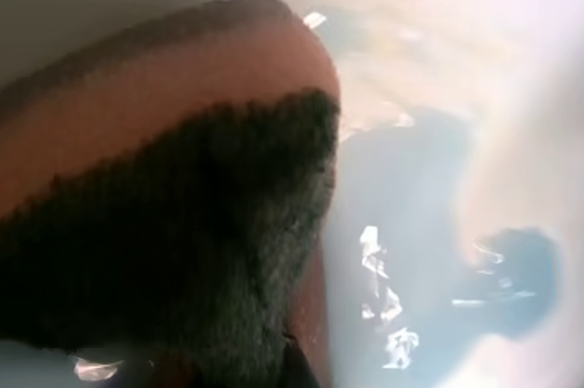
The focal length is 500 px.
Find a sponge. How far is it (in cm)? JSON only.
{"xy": [116, 205], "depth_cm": 7.1}
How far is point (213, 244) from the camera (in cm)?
7.6
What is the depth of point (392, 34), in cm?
8.0
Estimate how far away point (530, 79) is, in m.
0.09
